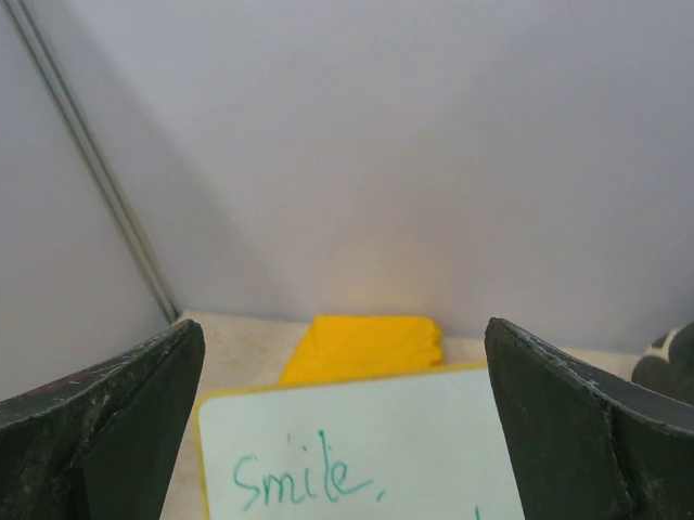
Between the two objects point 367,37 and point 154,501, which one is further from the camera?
point 367,37

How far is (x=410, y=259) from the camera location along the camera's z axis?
0.80 meters

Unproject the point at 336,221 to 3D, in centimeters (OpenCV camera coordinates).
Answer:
(-1.7, -6.6, 81.1)

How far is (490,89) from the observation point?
1.999ft

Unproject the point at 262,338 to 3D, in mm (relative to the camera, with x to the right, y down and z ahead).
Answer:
(-170, 159, 952)

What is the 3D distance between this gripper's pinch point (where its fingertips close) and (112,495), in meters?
0.08

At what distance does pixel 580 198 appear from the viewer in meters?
0.65

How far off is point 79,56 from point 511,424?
3.024 feet

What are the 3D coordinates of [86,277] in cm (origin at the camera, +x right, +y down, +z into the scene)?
(-50.0, 3.4, 90.5)

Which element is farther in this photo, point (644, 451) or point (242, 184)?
point (242, 184)

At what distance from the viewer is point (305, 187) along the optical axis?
0.80 m

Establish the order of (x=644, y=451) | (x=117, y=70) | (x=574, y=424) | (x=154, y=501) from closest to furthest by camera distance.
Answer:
(x=644, y=451) < (x=574, y=424) < (x=154, y=501) < (x=117, y=70)

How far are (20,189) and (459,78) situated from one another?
72.5 cm

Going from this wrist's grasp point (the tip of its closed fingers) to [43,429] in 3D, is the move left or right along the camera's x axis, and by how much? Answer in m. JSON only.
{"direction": "left", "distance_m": 0.047}

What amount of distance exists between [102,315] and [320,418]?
649mm

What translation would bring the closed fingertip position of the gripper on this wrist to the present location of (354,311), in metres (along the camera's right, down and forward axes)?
(0.015, 0.079, 0.767)

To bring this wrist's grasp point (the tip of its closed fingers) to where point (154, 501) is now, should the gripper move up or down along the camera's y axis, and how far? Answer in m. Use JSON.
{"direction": "down", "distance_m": 0.037}

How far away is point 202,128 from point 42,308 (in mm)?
424

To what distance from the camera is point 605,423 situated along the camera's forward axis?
7.9 centimetres

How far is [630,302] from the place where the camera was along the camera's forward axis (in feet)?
2.33

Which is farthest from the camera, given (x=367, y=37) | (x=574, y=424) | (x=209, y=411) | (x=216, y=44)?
(x=216, y=44)

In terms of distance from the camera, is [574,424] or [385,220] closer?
[574,424]

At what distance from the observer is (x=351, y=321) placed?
88.9cm

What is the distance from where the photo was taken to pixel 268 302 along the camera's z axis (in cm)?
98.7

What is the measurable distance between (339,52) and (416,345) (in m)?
0.45

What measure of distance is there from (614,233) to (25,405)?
0.73 m

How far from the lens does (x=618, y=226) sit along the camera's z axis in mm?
651
